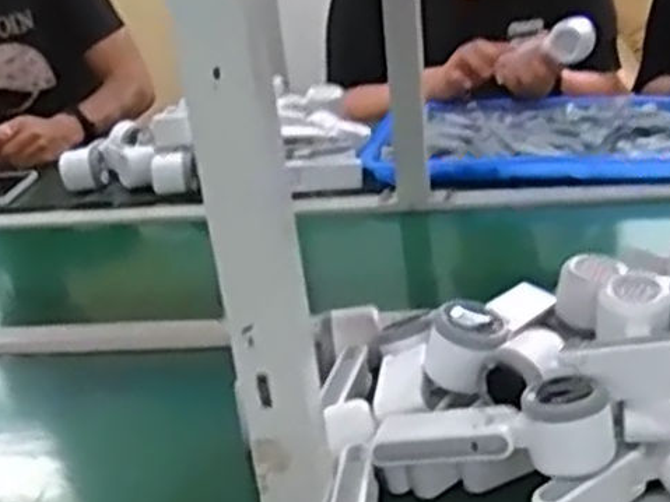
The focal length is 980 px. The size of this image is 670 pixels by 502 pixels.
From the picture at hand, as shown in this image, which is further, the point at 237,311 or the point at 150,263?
the point at 150,263

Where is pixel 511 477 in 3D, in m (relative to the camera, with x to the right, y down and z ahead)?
(0.132, 0.170, 0.718)

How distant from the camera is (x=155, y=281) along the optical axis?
2.379 metres

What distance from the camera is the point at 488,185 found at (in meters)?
1.294

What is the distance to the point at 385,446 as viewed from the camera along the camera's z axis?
67.9cm

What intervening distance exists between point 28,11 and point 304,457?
1434 mm

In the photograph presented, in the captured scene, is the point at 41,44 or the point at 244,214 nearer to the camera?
the point at 244,214

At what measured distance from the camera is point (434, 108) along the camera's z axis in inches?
60.26

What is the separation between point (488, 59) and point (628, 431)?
0.919 metres

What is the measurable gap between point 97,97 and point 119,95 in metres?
0.039

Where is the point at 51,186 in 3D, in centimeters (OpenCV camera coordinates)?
(-43.9, -9.9, 158.7)

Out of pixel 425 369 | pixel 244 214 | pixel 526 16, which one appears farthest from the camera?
pixel 526 16

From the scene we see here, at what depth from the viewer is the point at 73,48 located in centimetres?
185.3

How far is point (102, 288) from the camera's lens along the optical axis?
2.349m

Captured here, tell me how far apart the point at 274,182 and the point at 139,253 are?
1.822 meters

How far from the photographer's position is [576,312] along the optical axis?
0.779 m

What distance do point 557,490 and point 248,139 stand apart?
0.995 feet

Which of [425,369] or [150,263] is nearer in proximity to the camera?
[425,369]

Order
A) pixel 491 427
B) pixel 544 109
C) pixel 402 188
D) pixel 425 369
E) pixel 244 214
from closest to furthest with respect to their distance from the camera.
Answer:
1. pixel 244 214
2. pixel 491 427
3. pixel 425 369
4. pixel 402 188
5. pixel 544 109

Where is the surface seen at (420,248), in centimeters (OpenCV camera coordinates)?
(11.2, -0.4, 127.9)

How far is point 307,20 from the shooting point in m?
2.740

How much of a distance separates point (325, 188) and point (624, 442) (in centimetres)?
73.9

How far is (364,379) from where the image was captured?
0.813 m
